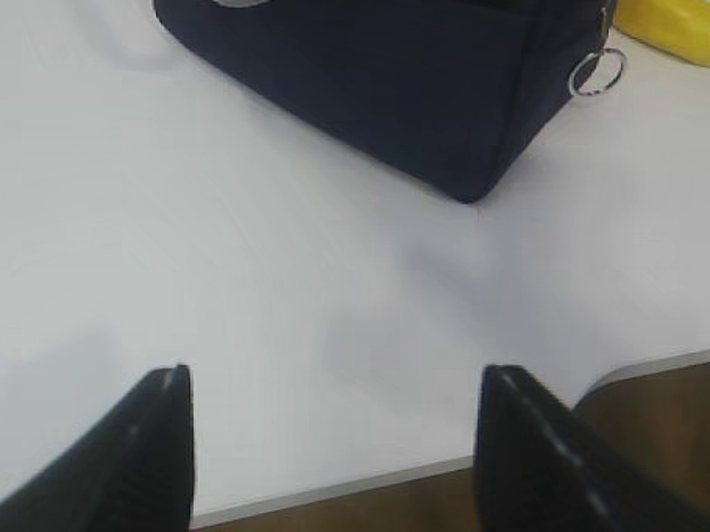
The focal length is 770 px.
> Give an estimate of the distance between the spot at <127, 333> and the bag at pixel <415, 41>. Round it.
0.16 m.
> distance camera the bag at pixel <415, 41>
Round it.
0.30 m.
> Give me the range from the camera to the spot at <267, 242>. Round it.
0.34 m.
> Could you figure out which of the spot at <156, 445> and the spot at <408, 212> is farther away?
The spot at <408, 212>.
> Assess if the spot at <127, 333> is at a larger distance from the camera than the spot at <155, 515>.
Yes.
> distance from the spot at <250, 228> to the spot at <155, 515>? Round it.
0.25 m.
> Okay, the spot at <707, 30> versus the spot at <250, 228>: which one's closer to the camera?
The spot at <250, 228>.
